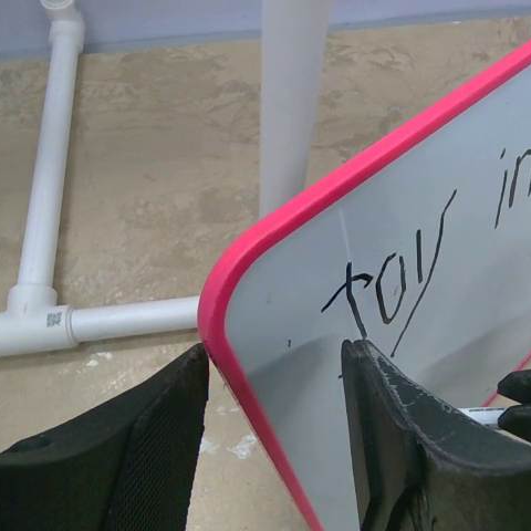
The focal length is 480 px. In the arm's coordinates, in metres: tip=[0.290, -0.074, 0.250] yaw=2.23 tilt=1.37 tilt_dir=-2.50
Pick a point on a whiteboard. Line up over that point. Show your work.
Whiteboard: at (437, 253)
Spot straight below the gripper: (283, 347)
Gap right in the image ≈ 0.060 m
Gap up in the image ≈ 0.046 m
Image right, in the arm's axes = (cos(yaw), sin(yaw)) = (cos(2.23), sin(2.23)) = (-0.612, 0.790)
Image up, in the arm's axes = (-sin(yaw), cos(yaw)) = (-0.790, -0.612)
Move = gap right × image right + gap up × image up = 0.060 × (-0.612, 0.790) + 0.046 × (-0.790, -0.612) = (-0.073, 0.019) m
Target = tip + move = (0.290, -0.074) + (-0.073, 0.019) = (0.217, -0.055) m
Distance to move = √((-0.073)² + 0.019²) = 0.075 m
Already lined up (within 0.02 m)? 0.075 ≥ 0.02, so no
